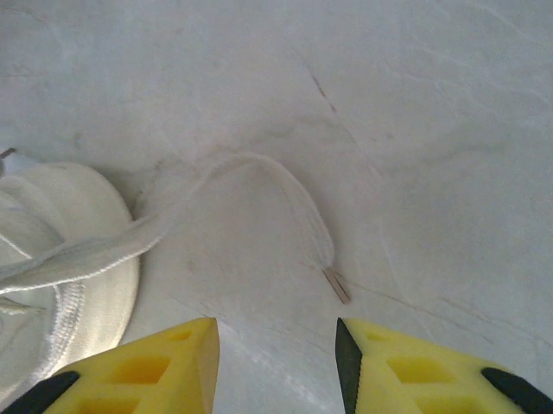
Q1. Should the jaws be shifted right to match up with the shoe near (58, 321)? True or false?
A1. false

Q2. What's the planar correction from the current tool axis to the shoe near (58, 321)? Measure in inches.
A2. The gripper should go 3.5 inches left and 1.1 inches down.

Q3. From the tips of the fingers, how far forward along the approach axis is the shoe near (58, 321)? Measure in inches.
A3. 1.3 inches along the approach axis.

